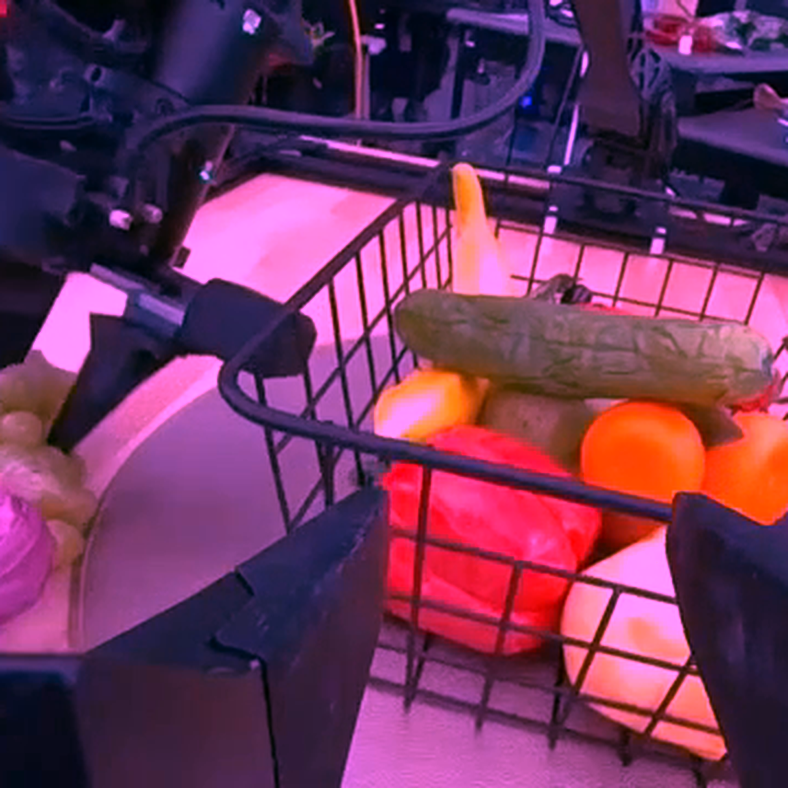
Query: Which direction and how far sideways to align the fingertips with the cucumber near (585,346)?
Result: It's 32 millimeters to the right.
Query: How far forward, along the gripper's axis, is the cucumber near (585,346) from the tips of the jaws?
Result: I'd say 153 millimeters.
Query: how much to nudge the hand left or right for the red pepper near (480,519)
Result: My estimate is 7 millimeters to the left.
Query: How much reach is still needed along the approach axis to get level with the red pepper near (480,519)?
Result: It's 110 millimeters.
